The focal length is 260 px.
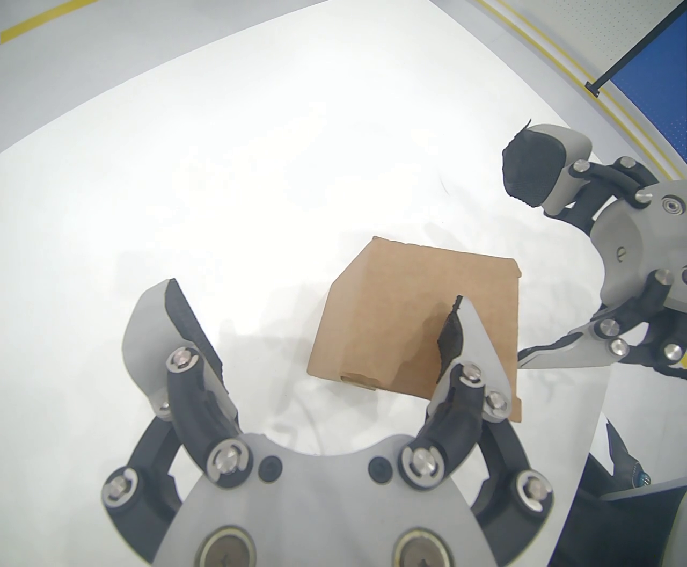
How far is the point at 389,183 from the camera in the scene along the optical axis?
0.269 m

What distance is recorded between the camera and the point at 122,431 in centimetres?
15.8

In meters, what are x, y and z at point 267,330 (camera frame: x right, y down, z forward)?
(-0.047, 0.033, 0.198)

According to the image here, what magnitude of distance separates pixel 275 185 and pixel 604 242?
0.785 feet

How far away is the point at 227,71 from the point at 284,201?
16.1 centimetres

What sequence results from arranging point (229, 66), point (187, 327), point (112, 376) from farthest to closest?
1. point (229, 66)
2. point (112, 376)
3. point (187, 327)

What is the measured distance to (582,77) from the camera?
1781 millimetres

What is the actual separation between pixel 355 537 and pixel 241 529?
0.022 m

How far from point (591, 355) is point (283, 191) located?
0.782 feet

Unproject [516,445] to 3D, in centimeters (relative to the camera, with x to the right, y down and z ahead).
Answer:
(5.4, 4.5, 7.0)

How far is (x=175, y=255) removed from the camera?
0.640ft

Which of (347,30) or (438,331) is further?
(347,30)

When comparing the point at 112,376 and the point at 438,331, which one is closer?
the point at 438,331

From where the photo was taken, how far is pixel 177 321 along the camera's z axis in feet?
0.289

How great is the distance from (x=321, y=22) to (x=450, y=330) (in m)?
0.420

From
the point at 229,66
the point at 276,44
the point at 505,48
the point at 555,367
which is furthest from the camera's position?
the point at 505,48

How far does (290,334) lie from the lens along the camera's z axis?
20.2 centimetres

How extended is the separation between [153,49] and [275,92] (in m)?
1.241

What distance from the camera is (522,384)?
0.812ft

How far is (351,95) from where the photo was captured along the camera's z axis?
28.9 centimetres

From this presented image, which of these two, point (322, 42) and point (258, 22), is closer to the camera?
point (322, 42)

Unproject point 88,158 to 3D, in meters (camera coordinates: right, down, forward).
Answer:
(-0.196, -0.105, 0.195)

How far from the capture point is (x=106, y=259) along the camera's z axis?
18.2 centimetres
